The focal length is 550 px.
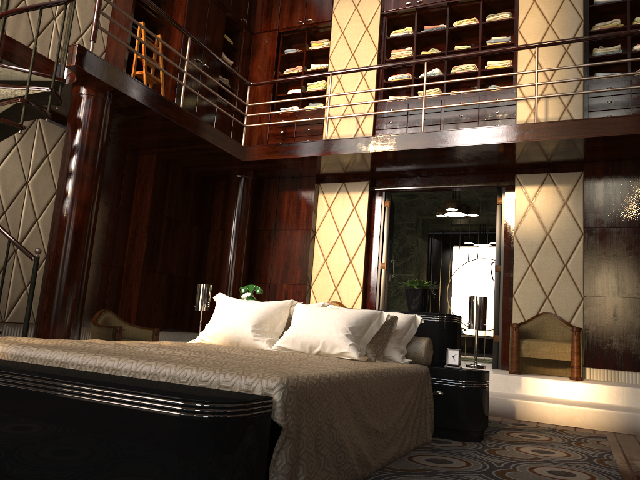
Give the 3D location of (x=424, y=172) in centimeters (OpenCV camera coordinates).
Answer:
(108, -70, 572)

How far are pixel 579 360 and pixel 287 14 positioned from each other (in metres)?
5.16

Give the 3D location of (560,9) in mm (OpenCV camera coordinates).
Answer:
(2375, -2282, 5477)

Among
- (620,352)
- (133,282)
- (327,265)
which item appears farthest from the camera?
(327,265)

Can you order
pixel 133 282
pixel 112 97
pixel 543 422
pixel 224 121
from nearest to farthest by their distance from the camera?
1. pixel 543 422
2. pixel 112 97
3. pixel 133 282
4. pixel 224 121

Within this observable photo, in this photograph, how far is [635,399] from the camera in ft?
13.1

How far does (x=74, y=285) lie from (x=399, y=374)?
267cm

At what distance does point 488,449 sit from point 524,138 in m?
2.87

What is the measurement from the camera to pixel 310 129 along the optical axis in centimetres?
650

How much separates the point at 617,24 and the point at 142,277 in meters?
5.31

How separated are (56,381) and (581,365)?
4117 mm

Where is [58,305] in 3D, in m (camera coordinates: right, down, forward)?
(-1.86, 0.46, 3.93)

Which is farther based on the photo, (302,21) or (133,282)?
(302,21)

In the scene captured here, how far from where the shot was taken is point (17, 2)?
182 inches

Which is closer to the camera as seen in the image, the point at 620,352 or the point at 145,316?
the point at 620,352

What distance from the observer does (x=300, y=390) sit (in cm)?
152

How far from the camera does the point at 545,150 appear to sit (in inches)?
190

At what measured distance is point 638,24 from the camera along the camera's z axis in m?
5.28

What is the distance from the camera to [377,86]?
20.5 feet

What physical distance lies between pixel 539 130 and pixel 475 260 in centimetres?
290

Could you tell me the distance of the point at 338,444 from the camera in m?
1.72

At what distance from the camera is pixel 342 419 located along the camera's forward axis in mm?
1784

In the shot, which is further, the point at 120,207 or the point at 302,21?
the point at 302,21
